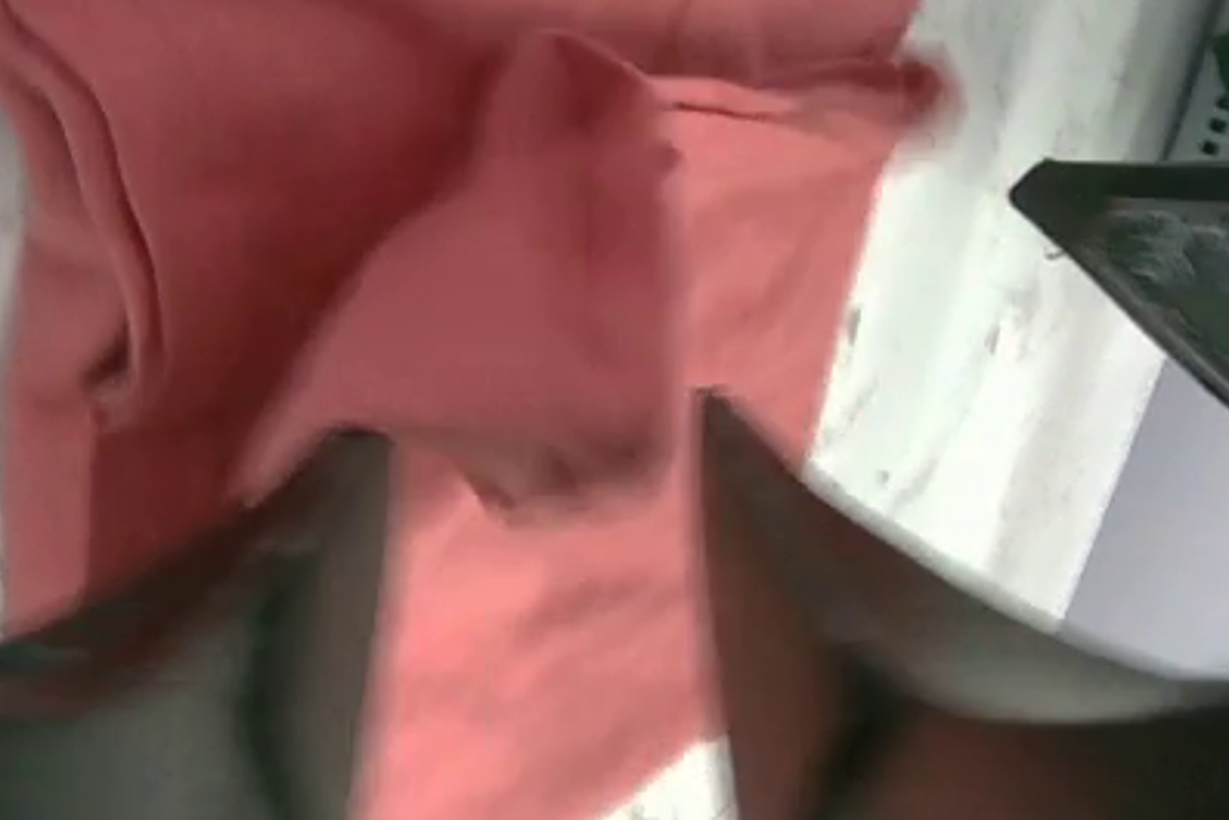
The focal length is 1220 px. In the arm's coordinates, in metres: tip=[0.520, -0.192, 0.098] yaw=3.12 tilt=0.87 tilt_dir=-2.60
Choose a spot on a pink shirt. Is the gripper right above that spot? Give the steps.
Pink shirt: at (537, 230)
Spot straight below the gripper: (239, 249)
Gap right in the picture ≈ 0.043 m
Gap up in the picture ≈ -0.003 m
Picture right, in the arm's axes = (cos(yaw), sin(yaw)) = (cos(3.12), sin(3.12)) = (-1.000, 0.022)
Picture up, in the arm's axes = (-sin(yaw), cos(yaw)) = (-0.022, -1.000)
Move = gap right × picture right + gap up × picture up = 0.043 × (-1.000, 0.022) + (-0.003) × (-0.022, -1.000) = (-0.043, 0.004) m
New position = tip + move = (0.520, -0.192) + (-0.043, 0.004) = (0.477, -0.188) m
Distance to move = √((-0.043)² + 0.004²) = 0.043 m
Lined up (within 0.02 m)? 0.043 ≥ 0.02, so no
